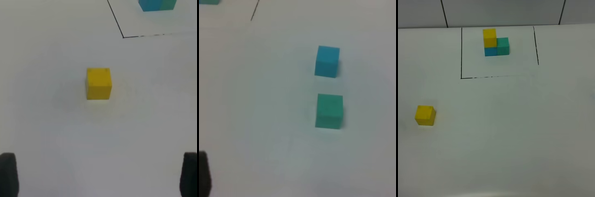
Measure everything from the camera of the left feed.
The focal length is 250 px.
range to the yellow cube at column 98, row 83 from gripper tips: 293 millimeters.
